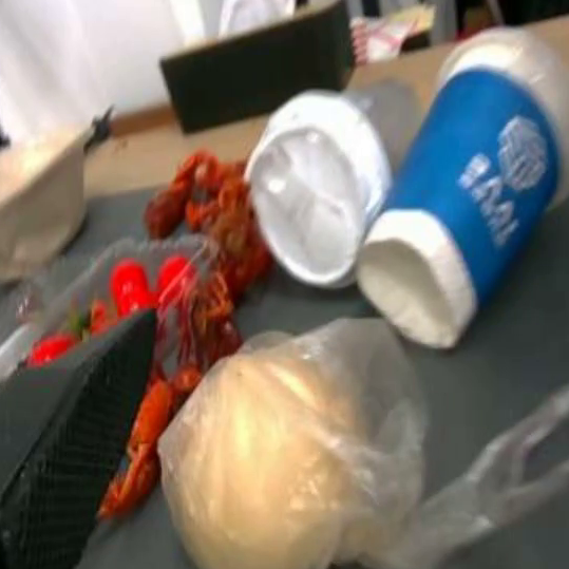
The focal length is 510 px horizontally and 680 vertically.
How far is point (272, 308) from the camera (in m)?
0.326
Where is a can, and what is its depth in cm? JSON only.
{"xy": [494, 158], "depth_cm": 24.7}
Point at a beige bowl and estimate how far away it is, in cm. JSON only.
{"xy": [8, 211], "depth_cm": 42.4}
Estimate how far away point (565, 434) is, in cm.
20.2
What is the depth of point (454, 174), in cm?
24.3
